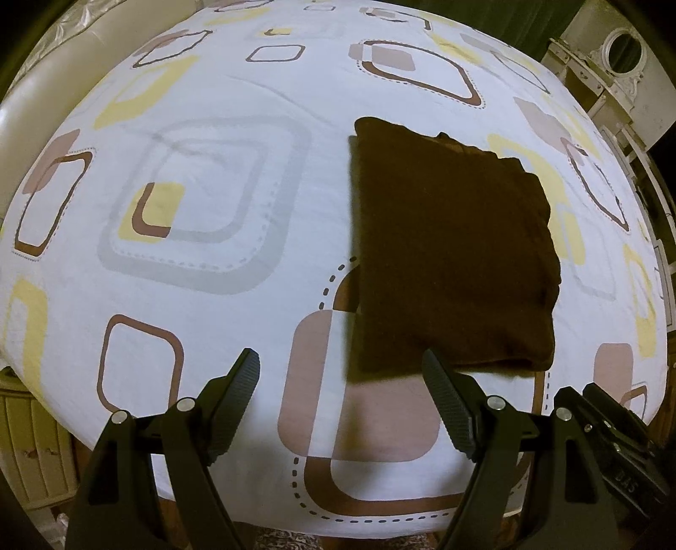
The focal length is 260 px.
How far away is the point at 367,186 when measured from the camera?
0.21m

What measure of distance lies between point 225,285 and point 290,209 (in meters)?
0.09

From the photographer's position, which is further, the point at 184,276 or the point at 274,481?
the point at 184,276

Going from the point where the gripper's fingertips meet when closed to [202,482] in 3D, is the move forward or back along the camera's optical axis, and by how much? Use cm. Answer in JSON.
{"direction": "back", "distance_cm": 9.0}

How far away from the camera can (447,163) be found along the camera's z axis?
22.4 centimetres

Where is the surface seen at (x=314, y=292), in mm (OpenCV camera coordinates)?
(-20, 9, 203)

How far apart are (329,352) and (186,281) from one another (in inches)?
5.35

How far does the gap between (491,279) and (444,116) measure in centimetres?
27.0

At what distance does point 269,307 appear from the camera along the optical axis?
0.20 metres

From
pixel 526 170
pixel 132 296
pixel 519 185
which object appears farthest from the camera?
pixel 526 170

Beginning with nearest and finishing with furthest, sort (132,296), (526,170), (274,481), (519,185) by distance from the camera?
(274,481) < (132,296) < (519,185) < (526,170)

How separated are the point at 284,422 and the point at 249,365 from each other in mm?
96

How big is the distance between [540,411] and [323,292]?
26.0 cm

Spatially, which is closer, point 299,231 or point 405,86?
point 299,231

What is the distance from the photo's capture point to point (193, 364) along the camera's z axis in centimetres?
17.5

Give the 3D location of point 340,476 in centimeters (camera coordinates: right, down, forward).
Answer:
(0.0, 15.0, 15.9)

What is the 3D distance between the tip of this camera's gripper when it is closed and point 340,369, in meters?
0.06

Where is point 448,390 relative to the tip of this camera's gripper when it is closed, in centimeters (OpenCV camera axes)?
(4.1, 0.6, -4.6)

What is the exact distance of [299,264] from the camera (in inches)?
8.23

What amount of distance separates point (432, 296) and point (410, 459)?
0.437 ft

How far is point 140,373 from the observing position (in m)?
0.17

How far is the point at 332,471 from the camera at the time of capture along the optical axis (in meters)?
0.16

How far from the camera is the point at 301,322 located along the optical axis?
0.20m

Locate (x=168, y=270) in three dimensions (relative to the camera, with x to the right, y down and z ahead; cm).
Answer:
(-15.5, -1.1, 19.6)

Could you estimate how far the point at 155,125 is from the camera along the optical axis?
10.03 inches

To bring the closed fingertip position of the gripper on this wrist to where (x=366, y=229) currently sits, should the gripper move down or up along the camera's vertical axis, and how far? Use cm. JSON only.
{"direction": "up", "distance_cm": 7.4}

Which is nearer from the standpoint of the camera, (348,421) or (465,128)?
(348,421)
